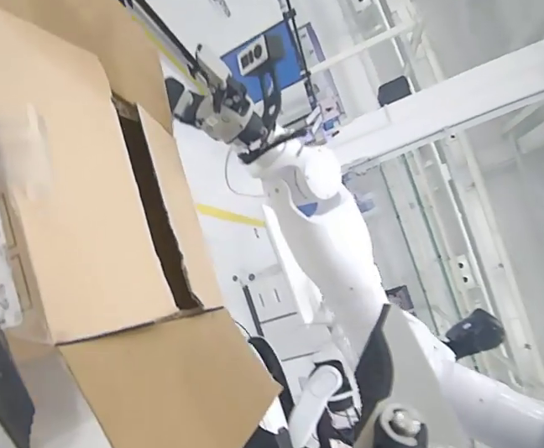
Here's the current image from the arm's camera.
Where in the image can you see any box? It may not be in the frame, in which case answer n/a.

(x=72, y=207)

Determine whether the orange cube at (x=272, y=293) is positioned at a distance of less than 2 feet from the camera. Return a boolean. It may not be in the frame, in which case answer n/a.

n/a

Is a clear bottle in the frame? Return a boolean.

False

